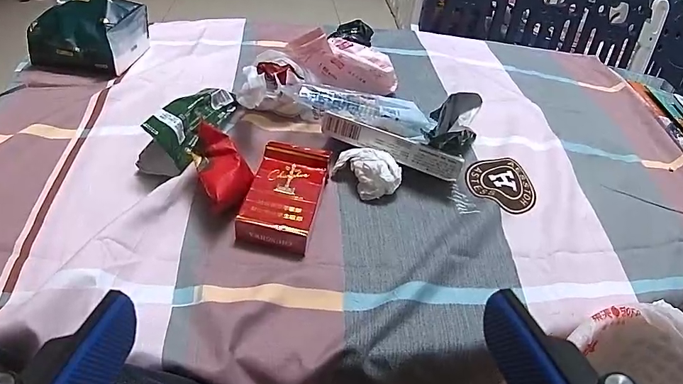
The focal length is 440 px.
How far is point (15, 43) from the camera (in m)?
1.670
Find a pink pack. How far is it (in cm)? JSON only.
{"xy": [347, 62], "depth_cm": 46.6}
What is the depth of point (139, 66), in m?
0.521
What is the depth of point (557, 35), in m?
1.593
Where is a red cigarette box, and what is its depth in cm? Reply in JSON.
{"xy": [281, 191], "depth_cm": 34.8}
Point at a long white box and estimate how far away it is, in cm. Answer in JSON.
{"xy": [397, 143], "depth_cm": 38.4}
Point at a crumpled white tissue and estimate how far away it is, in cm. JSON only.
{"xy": [369, 173], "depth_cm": 36.9}
